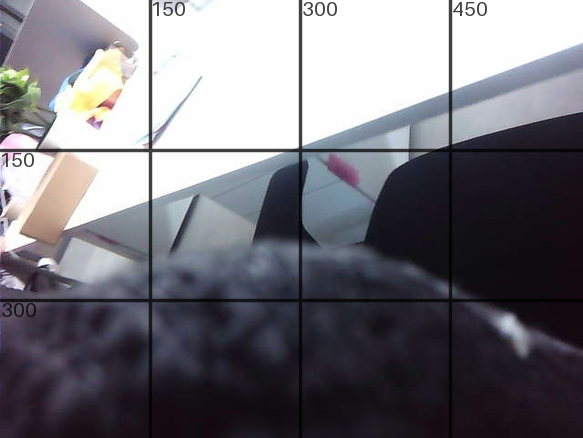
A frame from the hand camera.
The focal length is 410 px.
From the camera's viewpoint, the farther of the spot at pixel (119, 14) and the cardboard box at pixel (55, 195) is the spot at pixel (119, 14).
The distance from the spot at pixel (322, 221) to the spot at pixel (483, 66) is ninety-five centimetres.
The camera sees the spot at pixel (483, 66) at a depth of thirty-three centimetres.
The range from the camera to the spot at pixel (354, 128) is forty-one centimetres.
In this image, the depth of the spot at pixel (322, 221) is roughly one hundred twenty-six centimetres.
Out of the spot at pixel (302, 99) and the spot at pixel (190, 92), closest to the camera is the spot at pixel (302, 99).
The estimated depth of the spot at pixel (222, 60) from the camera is eighty-two centimetres.
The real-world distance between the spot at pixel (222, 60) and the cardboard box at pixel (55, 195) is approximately seventy-three centimetres.
